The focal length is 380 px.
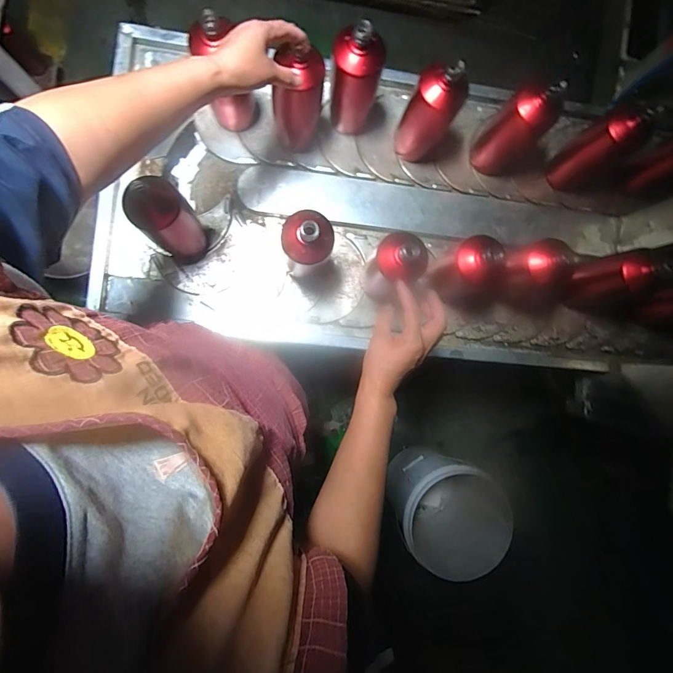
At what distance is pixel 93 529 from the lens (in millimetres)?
172

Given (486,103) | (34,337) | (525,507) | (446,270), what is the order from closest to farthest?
(34,337) < (446,270) < (486,103) < (525,507)

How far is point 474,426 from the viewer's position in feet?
4.73

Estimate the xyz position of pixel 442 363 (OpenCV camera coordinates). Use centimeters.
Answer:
(40.0, 10.3, 142.2)

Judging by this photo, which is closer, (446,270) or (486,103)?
(446,270)

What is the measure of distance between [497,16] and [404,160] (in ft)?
3.65

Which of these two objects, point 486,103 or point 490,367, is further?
point 490,367

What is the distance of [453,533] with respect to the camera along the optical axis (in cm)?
125.8

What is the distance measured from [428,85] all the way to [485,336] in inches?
17.70

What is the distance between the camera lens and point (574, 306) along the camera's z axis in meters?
0.73

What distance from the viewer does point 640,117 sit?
1.937 ft

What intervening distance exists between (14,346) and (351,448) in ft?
1.07

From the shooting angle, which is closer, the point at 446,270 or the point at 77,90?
the point at 77,90

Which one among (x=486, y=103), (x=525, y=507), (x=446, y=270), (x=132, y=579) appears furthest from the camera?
(x=525, y=507)

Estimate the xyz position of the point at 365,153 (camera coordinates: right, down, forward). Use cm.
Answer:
(5.6, -35.9, 73.9)

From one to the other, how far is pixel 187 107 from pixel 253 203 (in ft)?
0.93

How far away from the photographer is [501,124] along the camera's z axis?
2.150ft

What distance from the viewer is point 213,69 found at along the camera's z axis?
1.372 feet

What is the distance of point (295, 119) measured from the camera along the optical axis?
0.67 m

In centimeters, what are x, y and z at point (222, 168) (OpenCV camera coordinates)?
(-21.6, -31.9, 71.5)

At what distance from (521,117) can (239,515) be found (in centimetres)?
70.2

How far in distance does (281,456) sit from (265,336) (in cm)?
37.6

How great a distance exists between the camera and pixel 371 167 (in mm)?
741
